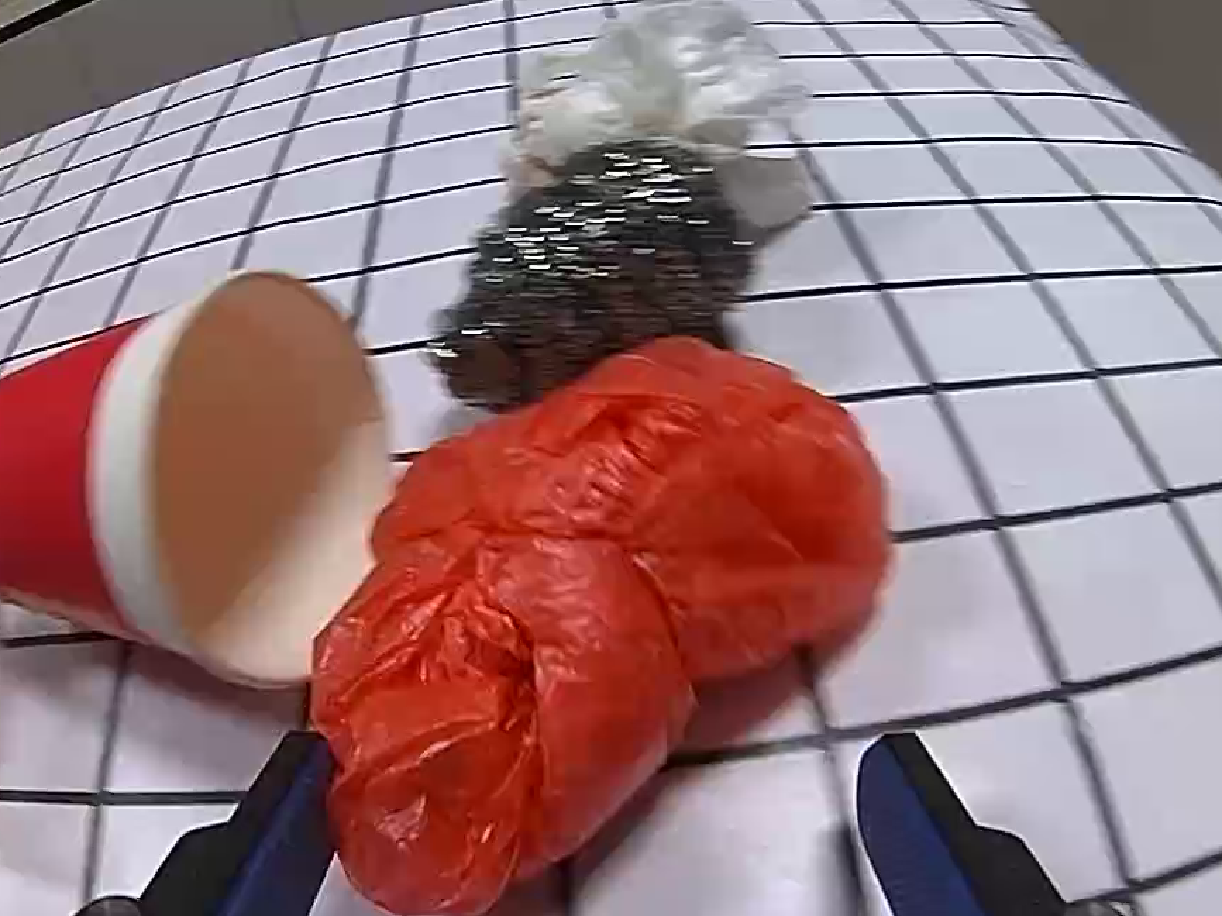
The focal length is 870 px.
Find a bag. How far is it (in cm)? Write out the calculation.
Position in the image: (670, 522)
Opposite edges: (435, 445), (675, 741)
Size in the image = √((675 - 435)² + (741 - 445)²) = 381 px
Actual size ≈ 5.7 cm
Distance = focal length · actual size / size in the image = 870 · 5.7 / 381 = 13.0 cm
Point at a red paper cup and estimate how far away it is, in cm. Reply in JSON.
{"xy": [183, 478], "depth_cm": 11.7}
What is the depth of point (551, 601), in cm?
11.2
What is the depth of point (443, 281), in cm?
22.7
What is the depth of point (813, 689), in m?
0.14
